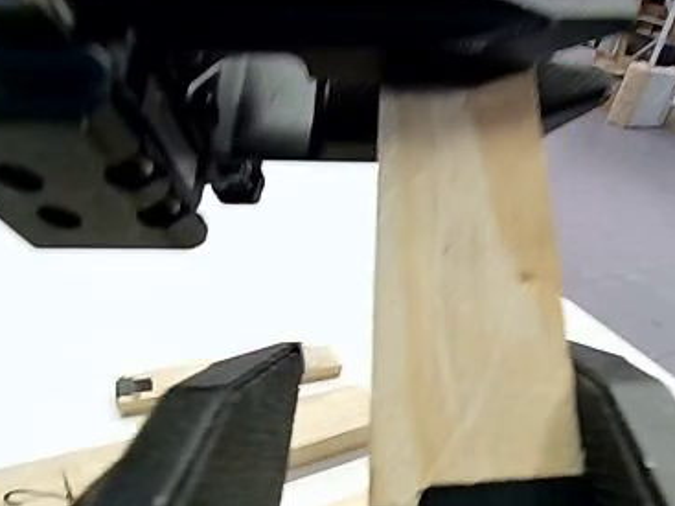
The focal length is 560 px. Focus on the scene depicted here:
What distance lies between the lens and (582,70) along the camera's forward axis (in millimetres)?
126

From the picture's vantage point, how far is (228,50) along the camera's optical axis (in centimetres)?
9.7

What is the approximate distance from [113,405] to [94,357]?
0.161 feet

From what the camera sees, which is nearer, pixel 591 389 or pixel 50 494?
pixel 591 389

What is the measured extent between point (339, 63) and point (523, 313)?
52 millimetres

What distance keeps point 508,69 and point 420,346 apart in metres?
0.053

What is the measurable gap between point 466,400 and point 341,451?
0.267 metres

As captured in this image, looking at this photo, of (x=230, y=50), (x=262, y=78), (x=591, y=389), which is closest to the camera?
(x=591, y=389)

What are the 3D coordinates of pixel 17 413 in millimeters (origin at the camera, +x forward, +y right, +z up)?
(331, -180, -92)

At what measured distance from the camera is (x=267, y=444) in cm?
8.6

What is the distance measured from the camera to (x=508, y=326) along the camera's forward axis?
0.279ft

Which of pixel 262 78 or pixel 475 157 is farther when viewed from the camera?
pixel 262 78

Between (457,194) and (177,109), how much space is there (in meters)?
0.052

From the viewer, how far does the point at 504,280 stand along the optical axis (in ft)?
0.291

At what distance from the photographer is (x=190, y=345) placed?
0.407 metres

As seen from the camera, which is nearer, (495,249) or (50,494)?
(495,249)

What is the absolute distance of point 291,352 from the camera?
0.100 meters

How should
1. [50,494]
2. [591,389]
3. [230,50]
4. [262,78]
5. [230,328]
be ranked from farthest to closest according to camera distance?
[230,328] > [50,494] > [262,78] > [230,50] > [591,389]

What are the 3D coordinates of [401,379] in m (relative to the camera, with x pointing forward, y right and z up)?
(0.083, 0.010, -0.019)

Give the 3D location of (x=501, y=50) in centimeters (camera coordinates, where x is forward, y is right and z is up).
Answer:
(9.8, 2.8, 3.4)

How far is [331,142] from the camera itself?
13.6 centimetres

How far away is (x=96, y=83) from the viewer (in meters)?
0.086

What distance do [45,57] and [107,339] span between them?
0.347m
